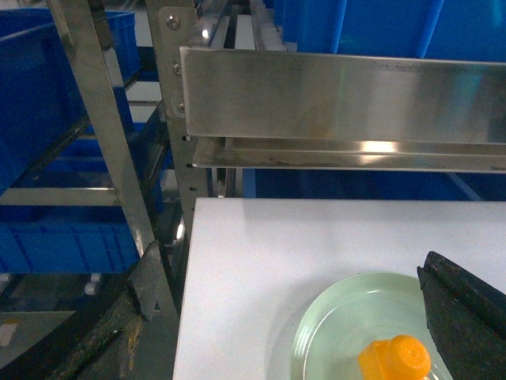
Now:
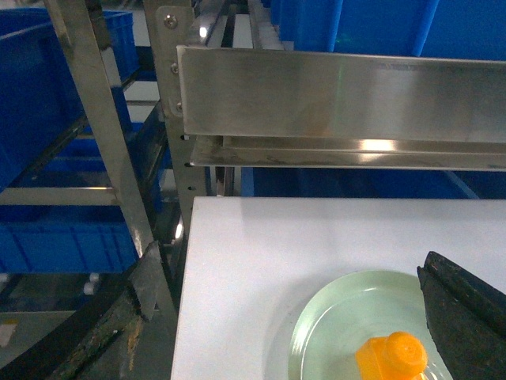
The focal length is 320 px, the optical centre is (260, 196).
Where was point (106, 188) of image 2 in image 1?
[107, 188]
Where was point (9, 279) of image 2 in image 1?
[11, 279]
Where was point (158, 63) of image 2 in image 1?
[160, 64]
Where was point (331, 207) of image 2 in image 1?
[333, 209]
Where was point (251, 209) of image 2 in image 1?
[253, 210]
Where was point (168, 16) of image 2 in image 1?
[171, 17]
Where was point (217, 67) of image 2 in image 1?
[220, 68]
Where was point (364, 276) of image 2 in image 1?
[367, 278]
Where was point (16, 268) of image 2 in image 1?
[18, 268]
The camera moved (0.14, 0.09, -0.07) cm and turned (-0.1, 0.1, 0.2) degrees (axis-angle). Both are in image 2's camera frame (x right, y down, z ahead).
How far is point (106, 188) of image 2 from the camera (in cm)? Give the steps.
Match in image 1: (107, 188)
Lens distortion: small
Without the rotation = (107, 188) rotated by (0.1, -0.1, -0.2) degrees = (106, 188)
Parallax in x = 106 - 106 = 0 px, too small to triangulate
Estimated depth ~ 45.9 cm
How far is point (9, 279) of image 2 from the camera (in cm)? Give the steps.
Match in image 1: (11, 279)
Lens distortion: small
Without the rotation = (11, 279) rotated by (0.1, -0.1, -0.2) degrees = (11, 279)
Parallax in x = 11 - 9 = 2 px, too small to triangulate
Estimated depth ~ 80.8 cm
